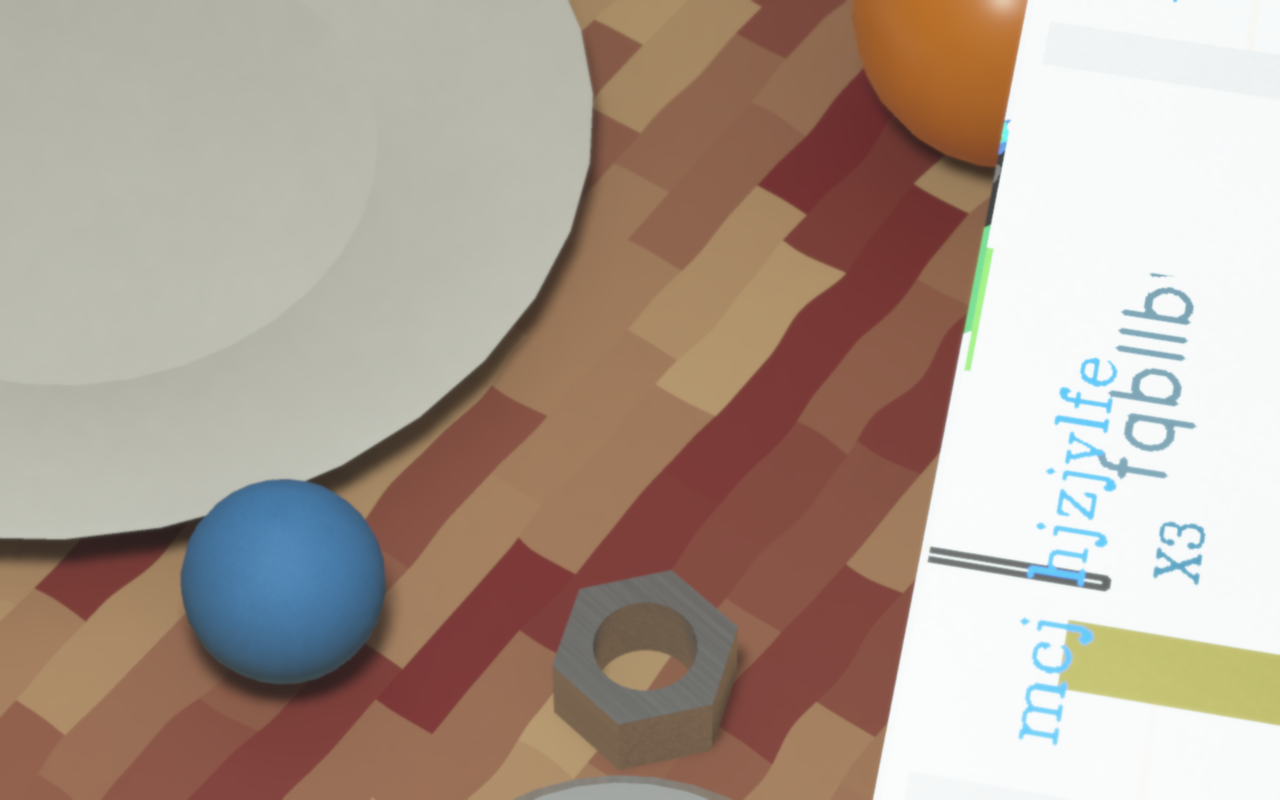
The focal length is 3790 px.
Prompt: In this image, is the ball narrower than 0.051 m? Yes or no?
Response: yes

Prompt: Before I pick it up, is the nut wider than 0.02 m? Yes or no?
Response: yes

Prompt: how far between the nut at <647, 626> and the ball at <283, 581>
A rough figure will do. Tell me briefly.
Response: Looks like 0.07 m.

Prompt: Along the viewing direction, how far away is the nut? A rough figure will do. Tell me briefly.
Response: 0.74 m.

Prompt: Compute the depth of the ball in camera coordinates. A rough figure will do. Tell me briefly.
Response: Close to 0.72 m.

